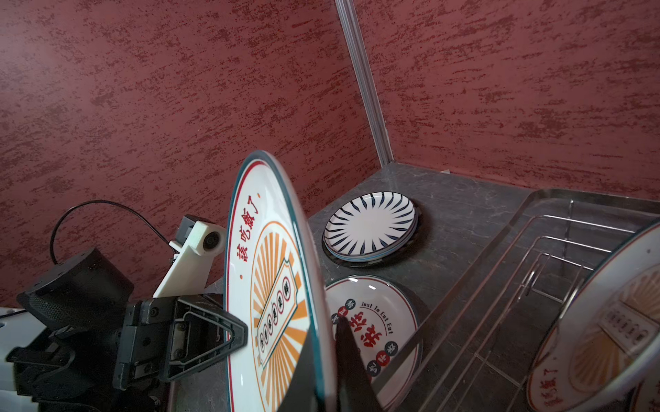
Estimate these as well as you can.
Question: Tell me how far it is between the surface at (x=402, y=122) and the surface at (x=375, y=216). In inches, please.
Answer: 12.7 in.

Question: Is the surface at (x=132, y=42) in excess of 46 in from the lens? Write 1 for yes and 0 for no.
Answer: 0

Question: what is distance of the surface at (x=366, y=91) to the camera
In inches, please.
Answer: 28.4 in.

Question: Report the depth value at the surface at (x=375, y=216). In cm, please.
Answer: 52.7 cm.

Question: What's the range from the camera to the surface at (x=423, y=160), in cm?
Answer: 69.3 cm.

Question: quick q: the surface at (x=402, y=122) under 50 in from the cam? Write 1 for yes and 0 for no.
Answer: 1

